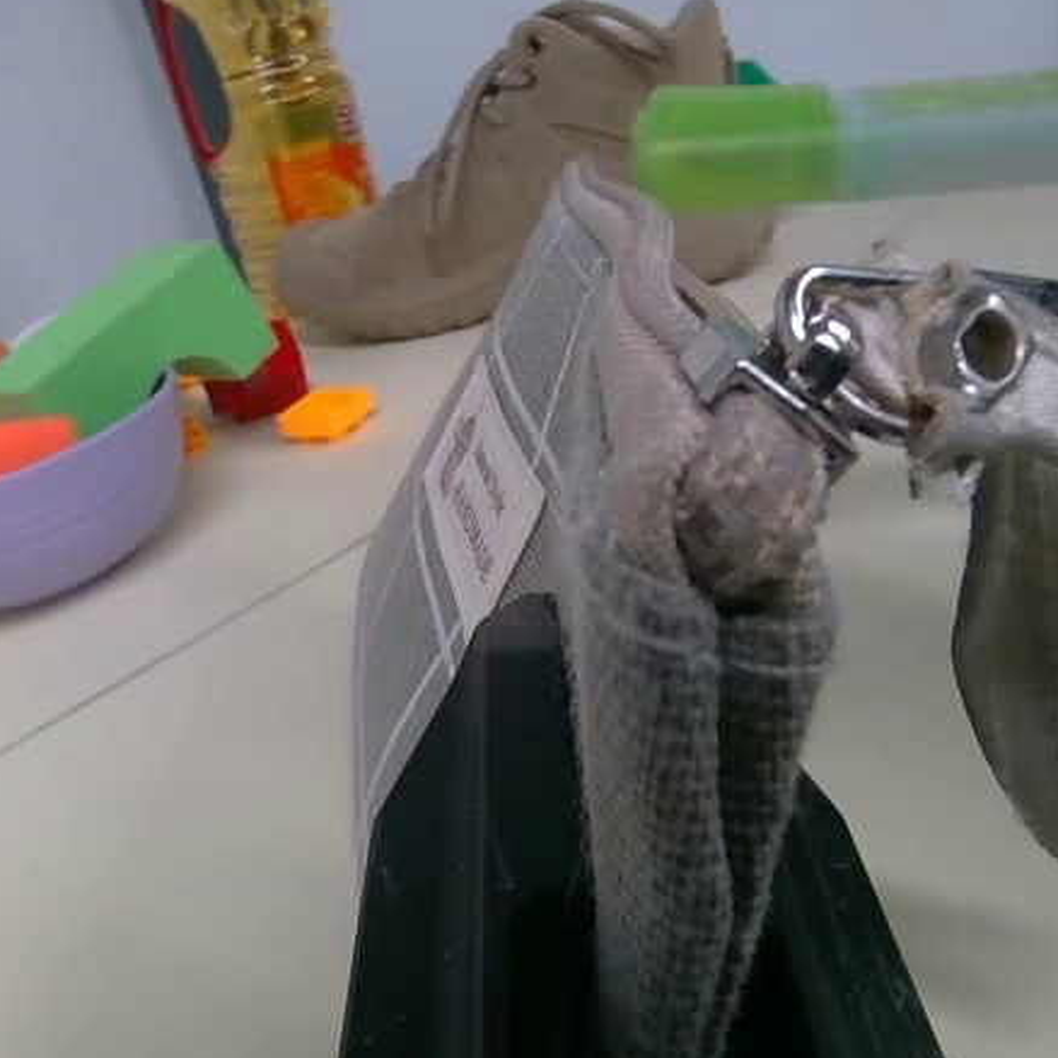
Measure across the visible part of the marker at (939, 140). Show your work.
Real span ≈ 2.0 cm
Edge pixels: (936, 83), (943, 191)
Span in the image = √((943 - 936)² + (191 - 83)²) = 108 px
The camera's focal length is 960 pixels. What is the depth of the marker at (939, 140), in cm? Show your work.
Distance = focal length × real span / span in the image = 960 × 2.0 / 108 = 17.8 cm
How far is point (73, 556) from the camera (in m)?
0.310
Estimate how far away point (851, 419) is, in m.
0.061
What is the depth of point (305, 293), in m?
0.513
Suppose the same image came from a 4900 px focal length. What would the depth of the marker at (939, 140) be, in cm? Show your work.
Distance = focal length × real span / span in the image = 4900 × 2.0 / 108 = 90.7 cm
